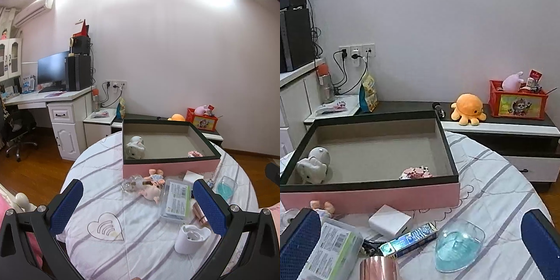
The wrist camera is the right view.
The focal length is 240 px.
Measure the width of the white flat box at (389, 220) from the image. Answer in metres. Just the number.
0.044

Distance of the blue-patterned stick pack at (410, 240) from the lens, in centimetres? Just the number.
29.5

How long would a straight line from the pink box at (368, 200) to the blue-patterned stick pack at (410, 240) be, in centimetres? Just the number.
8.7

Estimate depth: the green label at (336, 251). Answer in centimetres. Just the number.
24.9

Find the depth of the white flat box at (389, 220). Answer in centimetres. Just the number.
31.7

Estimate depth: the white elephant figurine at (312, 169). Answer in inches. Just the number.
14.9

